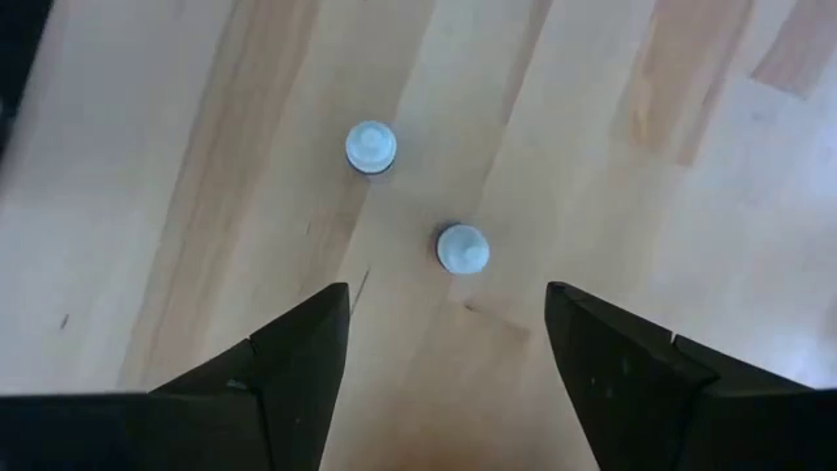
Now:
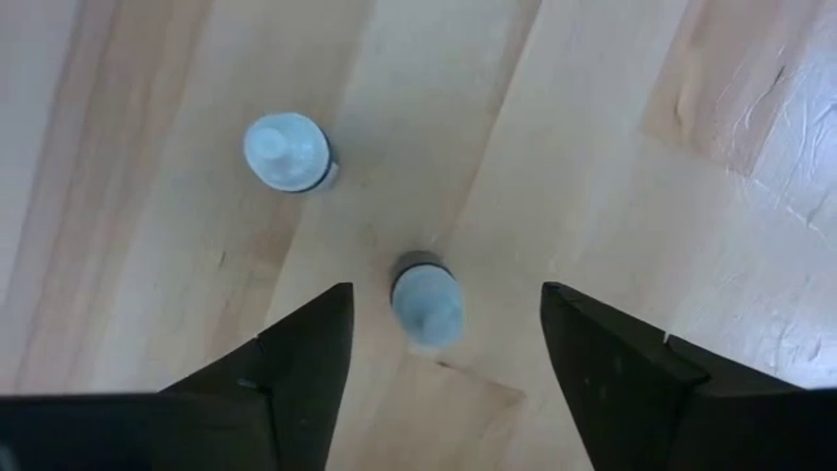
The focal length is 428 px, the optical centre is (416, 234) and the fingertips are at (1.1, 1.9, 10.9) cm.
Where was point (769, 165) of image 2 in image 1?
[705, 162]
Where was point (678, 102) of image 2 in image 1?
[637, 114]
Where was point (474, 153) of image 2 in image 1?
[490, 151]
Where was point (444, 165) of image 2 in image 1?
[470, 159]
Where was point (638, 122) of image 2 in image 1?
[608, 129]
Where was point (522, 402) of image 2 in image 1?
[530, 338]
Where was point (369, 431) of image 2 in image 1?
[413, 361]
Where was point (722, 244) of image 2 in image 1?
[674, 222]
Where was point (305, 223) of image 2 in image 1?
[369, 200]
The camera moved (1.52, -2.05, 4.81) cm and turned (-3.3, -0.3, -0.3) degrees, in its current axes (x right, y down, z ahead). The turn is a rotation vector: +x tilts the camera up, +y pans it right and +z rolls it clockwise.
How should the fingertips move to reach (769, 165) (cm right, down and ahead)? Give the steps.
In image 1: (705, 162)
Lens distortion: small
Without the rotation = (705, 162) rotated by (3.3, 0.3, 0.3) degrees = (712, 138)
Shift in x = 712 - 769 = -57 px
Pixels from centre = 712 - 416 = 296 px
Depth = (focal length * move right - pixels from centre * move ahead) / shift = (428 * 1.52 - 296 * 4.81) / (-57) = (650.56 - 1423.76) / (-57) = -773.2 / (-57) = 13.6 cm
Right of the camera: about 11.4 cm
Down from the camera: about -2.2 cm
From the fingertips = (right, down, depth) - fingertips = (11.4, -2.2, 13.6) - (1.1, 1.9, 10.9) = (10.3, -4.1, 2.7) cm
Would the fingertips close on that exact spot? no
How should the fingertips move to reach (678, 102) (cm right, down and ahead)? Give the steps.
In image 1: (637, 114)
Lens distortion: small
Without the rotation = (637, 114) rotated by (3.3, 0.3, 0.3) degrees = (645, 88)
Shift in x = 645 - 678 = -33 px
Pixels from centre = 645 - 416 = 229 px
Depth = (focal length * move right - pixels from centre * move ahead) / shift = (428 * 1.52 - 229 * 4.81) / (-33) = (650.56 - 1101.49) / (-33) = -450.93 / (-33) = 13.7 cm
Right of the camera = (x - centre x) * depth / focal length = (678 - 416) * 13.7 / 428 = 8.4 cm
Down from the camera = (y - centre y) * depth / focal length = (102 - 234) * 13.7 / 428 = -4.2 cm
From the fingertips = (right, down, depth) - fingertips = (8.4, -4.2, 13.7) - (1.1, 1.9, 10.9) = (7.3, -6.1, 2.8) cm
Would the fingertips close on that exact spot? no
